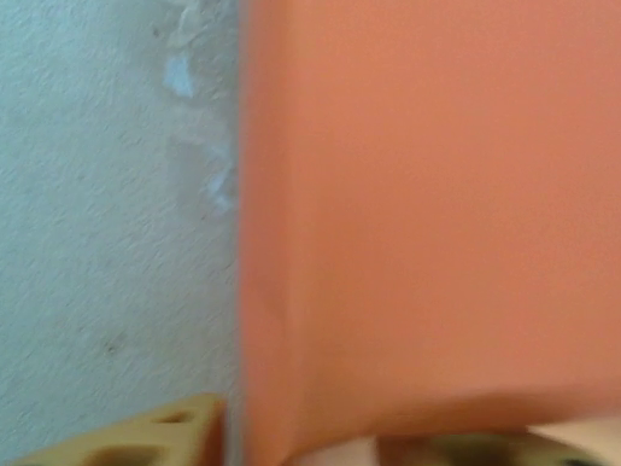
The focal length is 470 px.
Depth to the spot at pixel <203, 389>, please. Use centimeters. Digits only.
11.4

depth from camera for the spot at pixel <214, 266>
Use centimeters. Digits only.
11.9

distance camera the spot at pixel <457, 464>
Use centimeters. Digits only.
7.0

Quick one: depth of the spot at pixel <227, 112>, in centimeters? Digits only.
12.5

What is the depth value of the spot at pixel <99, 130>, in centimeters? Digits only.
11.7

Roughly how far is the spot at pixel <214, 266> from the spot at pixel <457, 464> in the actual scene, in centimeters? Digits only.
7.2

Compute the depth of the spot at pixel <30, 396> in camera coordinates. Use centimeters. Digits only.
10.6

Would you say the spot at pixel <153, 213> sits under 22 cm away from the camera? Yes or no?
Yes.

